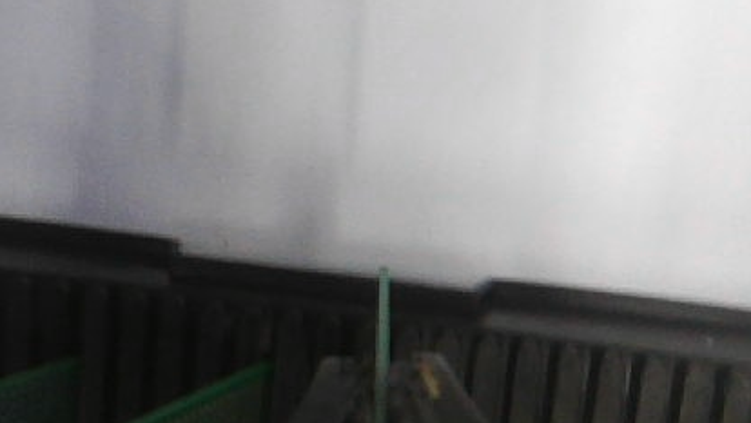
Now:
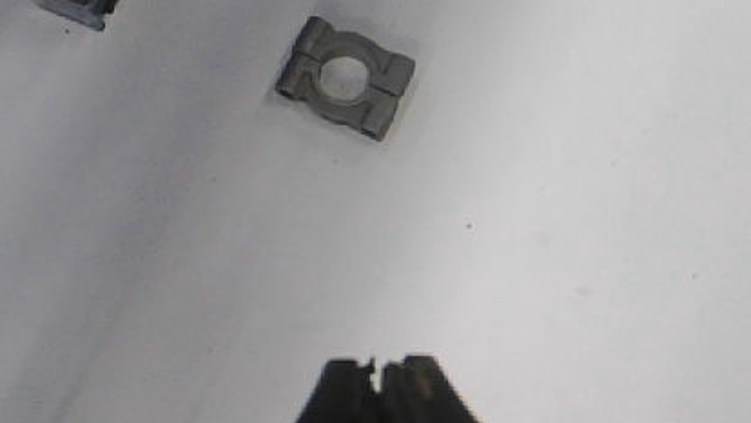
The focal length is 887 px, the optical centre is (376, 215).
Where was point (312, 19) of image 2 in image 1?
out of view
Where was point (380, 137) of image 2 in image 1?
out of view
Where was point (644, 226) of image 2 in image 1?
out of view
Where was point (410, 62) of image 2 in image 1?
out of view
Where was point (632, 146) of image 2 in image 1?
out of view
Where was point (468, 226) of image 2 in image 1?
out of view
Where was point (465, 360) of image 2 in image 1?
out of view
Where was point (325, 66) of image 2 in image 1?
out of view
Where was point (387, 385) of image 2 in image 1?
on the gripper
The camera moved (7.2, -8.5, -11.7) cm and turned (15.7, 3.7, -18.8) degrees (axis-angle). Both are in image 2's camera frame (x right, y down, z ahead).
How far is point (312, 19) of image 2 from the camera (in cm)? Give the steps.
In image 1: out of view, so can't triangulate
Depth by eye ≈ 39.9 cm
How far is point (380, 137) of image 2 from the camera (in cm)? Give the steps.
In image 1: out of view, so can't triangulate
Depth by eye ≈ 39.0 cm
